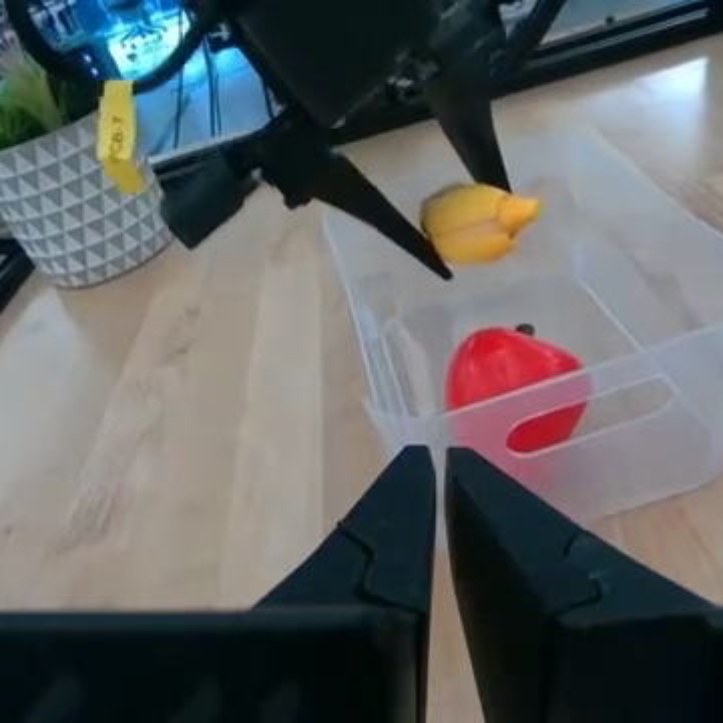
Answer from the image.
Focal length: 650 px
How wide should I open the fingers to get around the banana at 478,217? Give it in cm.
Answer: 2.9
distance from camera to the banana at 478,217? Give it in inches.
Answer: 9.8
